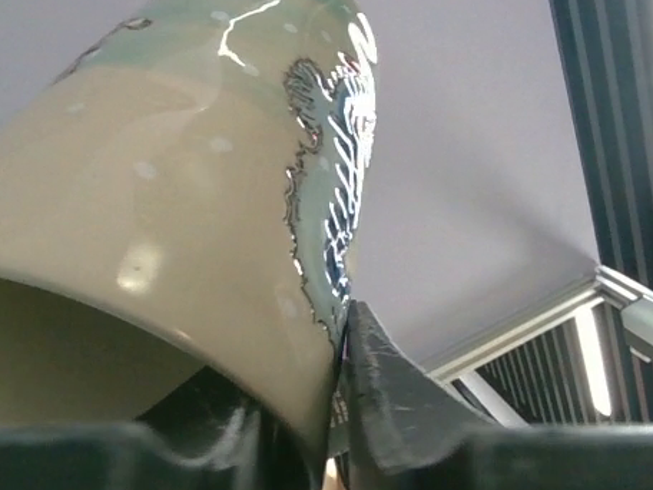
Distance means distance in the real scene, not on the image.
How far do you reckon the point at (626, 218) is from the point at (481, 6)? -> Estimated: 220.4 cm.
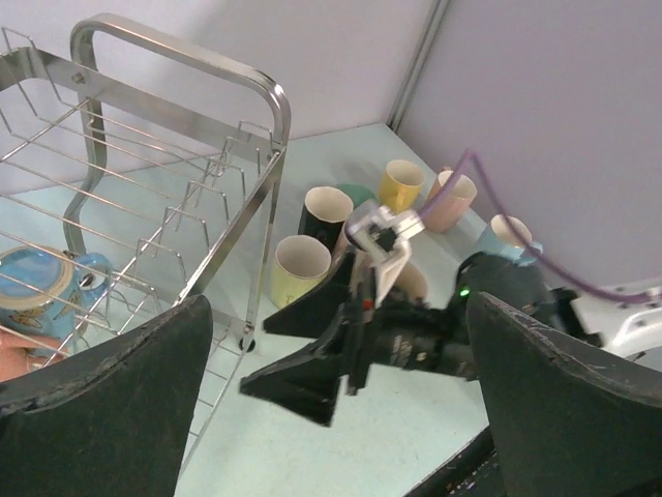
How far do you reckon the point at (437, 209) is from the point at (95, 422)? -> Estimated: 84.3 cm.
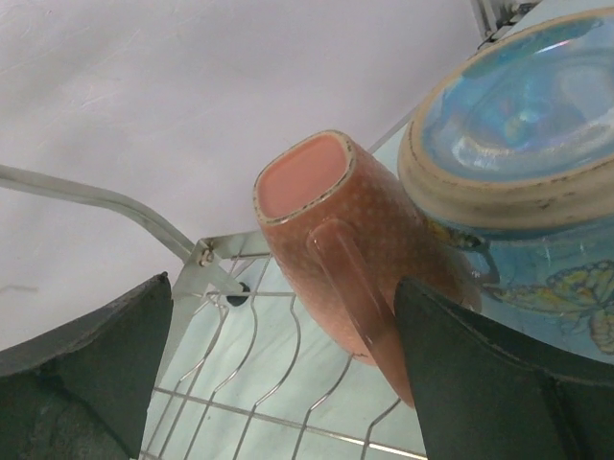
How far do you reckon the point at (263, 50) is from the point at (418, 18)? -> Estimated: 19.0 cm.
